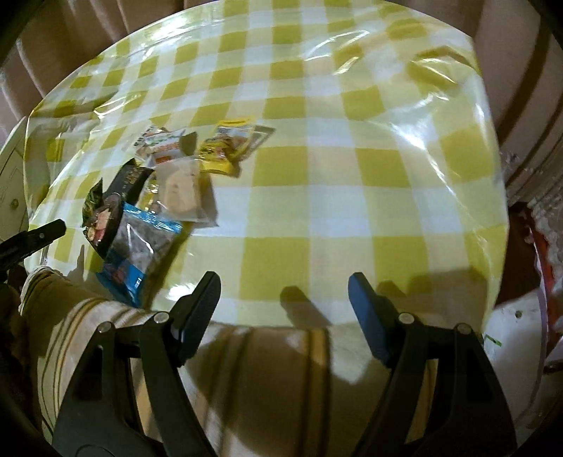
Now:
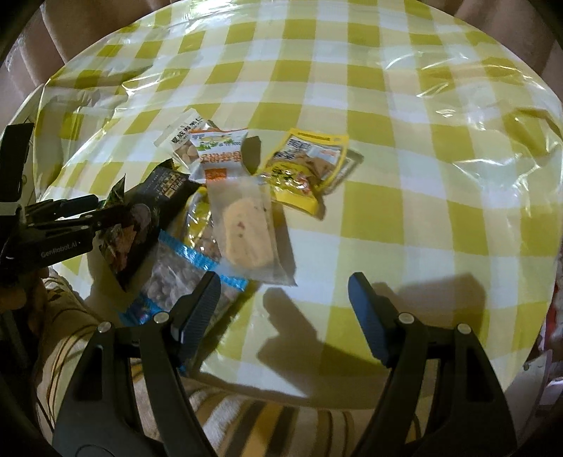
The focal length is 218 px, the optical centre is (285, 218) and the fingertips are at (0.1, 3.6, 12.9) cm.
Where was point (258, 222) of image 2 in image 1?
[186, 183]
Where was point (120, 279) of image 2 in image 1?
[99, 250]
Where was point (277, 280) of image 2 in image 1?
[201, 220]
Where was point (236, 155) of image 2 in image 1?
[176, 145]
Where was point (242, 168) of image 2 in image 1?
[181, 153]
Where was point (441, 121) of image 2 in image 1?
[352, 88]
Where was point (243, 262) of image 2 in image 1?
[175, 209]
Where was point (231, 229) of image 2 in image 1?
[168, 189]
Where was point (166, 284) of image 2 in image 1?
[127, 237]
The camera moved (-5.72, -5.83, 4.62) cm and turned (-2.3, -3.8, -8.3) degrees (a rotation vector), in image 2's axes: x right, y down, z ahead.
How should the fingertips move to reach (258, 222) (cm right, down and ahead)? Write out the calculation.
In image 1: (186, 183)
Lens distortion: too large to triangulate
Estimated depth ≈ 15.3 cm
Right of the camera = (x − centre x) × depth ÷ focal length = (258 − 285) × 15.3 ÷ 218 = -1.9 cm
Down from the camera = (y − centre y) × depth ÷ focal length = (222 − 218) × 15.3 ÷ 218 = 0.3 cm
From the fingertips = (right, down, depth) − fingertips = (-1.9, 0.3, 15.3) − (0.1, 3.6, 12.9) = (-2.0, -3.3, 2.4) cm
Between the fingers? no
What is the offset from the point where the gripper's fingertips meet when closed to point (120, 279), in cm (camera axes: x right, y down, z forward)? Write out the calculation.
In image 1: (99, 250)
Lens distortion: too large to triangulate
Estimated depth ≈ 15.0 cm
Right of the camera ≈ -15.0 cm
Down from the camera ≈ 5.5 cm
From the fingertips = (right, down, depth) − fingertips = (-15.0, 5.5, 15.0) − (0.1, 3.6, 12.9) = (-15.1, 1.9, 2.1) cm
Between the fingers? no
